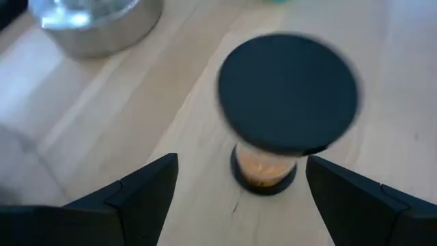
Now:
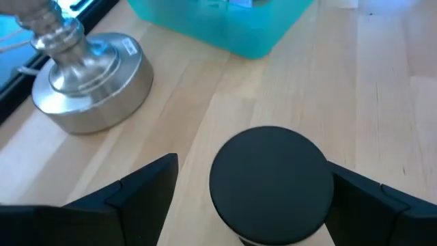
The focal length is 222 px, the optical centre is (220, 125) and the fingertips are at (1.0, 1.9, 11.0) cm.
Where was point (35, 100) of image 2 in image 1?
[31, 10]
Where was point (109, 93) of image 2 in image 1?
[111, 11]
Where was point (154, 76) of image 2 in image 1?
[165, 5]
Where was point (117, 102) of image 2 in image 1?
[119, 25]
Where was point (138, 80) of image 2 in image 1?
[147, 4]
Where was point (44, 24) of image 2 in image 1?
out of view
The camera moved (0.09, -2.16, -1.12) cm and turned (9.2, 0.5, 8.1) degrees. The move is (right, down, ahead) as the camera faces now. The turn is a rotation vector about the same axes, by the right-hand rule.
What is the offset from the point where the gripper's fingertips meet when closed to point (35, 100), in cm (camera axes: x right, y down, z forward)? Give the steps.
Same point in image 1: (31, 10)
Lens distortion: small
With the camera's turn undone = (31, 10) rotated by (-9.2, -0.5, -8.1) degrees = (27, 77)
Disparity in y = 77 - 100 = -23 px
Pixels from centre = 77 - 125 = -48 px
Depth = (focal length * move down - pixels from centre * move ahead) / disparity = (222 * (-2.16) - (-48) * (-1.12)) / (-23) = (-479.52 - 53.76) / (-23) = -533.28 / (-23) = 23.2 cm
Right of the camera: about -19.7 cm
Down from the camera: about -2.6 cm
From the fingertips = (right, down, depth) - fingertips = (-19.7, -2.6, 23.2) - (1.0, 1.9, 11.0) = (-20.7, -4.5, 12.2) cm
Between the fingers? no
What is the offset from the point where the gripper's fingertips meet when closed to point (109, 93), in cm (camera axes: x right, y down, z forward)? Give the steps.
Same point in image 1: (111, 11)
Lens distortion: small
With the camera's turn undone = (111, 11) rotated by (-9.2, -0.5, -8.1) degrees = (103, 68)
Disparity in y = 68 - 93 = -25 px
Pixels from centre = 68 - 125 = -57 px
Depth = (focal length * move down - pixels from centre * move ahead) / disparity = (222 * (-2.16) - (-57) * (-1.12)) / (-25) = (-479.52 - 63.84) / (-25) = -543.36 / (-25) = 21.7 cm
Right of the camera = (x - centre x) * depth / focal length = (109 - 220) * 21.7 / 222 = -10.8 cm
Down from the camera = (y - centre y) * depth / focal length = (93 - 125) * 21.7 / 222 = -3.1 cm
From the fingertips = (right, down, depth) - fingertips = (-10.8, -3.1, 21.7) - (1.0, 1.9, 11.0) = (-11.8, -5.0, 10.7) cm
Between the fingers? no
